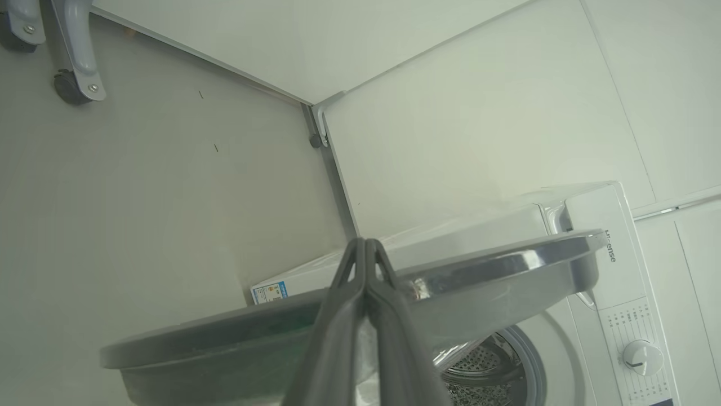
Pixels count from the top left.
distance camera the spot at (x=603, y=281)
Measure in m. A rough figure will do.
approximately 0.42 m
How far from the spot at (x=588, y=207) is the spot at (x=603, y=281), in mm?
approximately 118 mm
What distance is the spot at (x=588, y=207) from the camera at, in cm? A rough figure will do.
approximately 42 cm
